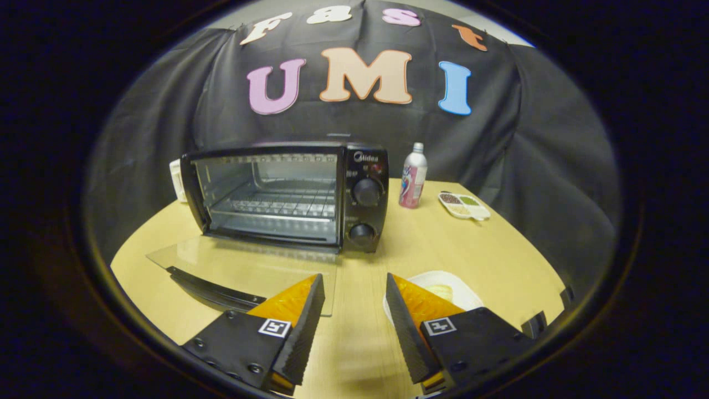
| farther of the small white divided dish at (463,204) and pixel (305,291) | small white divided dish at (463,204) |
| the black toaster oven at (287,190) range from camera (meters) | 0.445 |
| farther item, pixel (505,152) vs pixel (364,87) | pixel (505,152) |
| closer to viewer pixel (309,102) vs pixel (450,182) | pixel (309,102) |
